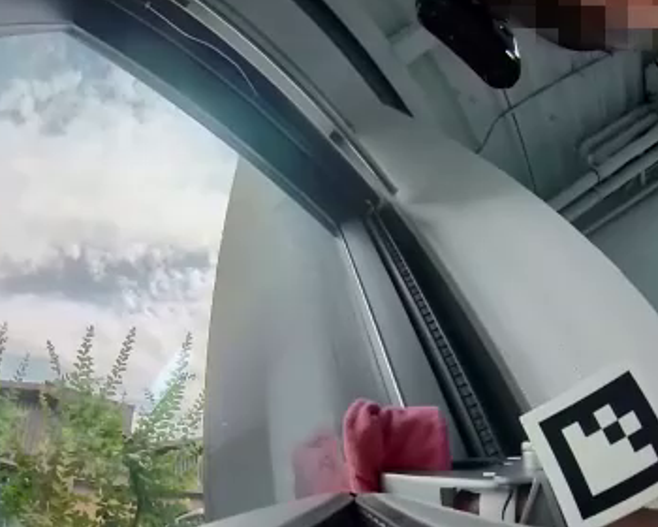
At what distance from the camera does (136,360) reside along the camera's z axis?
1.888 metres

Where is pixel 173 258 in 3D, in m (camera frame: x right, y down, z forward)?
(-1.346, -0.093, 2.397)

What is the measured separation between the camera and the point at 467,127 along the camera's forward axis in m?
1.565

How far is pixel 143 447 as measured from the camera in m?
1.493

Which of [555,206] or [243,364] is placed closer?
[243,364]

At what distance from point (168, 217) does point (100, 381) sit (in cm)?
150.6

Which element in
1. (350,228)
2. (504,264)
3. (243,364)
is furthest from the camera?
(243,364)

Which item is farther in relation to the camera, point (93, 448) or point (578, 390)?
point (93, 448)

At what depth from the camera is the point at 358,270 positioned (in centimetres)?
52.6

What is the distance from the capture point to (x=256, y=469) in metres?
0.541

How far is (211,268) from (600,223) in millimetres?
3065

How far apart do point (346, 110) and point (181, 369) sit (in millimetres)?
2054

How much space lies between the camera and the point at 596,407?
8.3 cm

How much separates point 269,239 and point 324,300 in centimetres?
58.7

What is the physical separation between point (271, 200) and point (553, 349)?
1.321m

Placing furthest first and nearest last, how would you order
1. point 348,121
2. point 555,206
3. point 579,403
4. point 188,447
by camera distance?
point 188,447 → point 555,206 → point 348,121 → point 579,403

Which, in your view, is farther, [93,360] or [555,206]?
[93,360]

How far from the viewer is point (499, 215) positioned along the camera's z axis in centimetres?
47.6

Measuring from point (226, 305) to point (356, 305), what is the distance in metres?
0.822

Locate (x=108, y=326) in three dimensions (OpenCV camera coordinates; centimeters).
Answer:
(-170.7, 37.7, 188.1)

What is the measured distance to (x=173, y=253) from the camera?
2.417 metres

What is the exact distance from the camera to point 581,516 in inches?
2.35

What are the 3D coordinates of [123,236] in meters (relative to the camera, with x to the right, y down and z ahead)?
(-1.694, -0.312, 2.180)
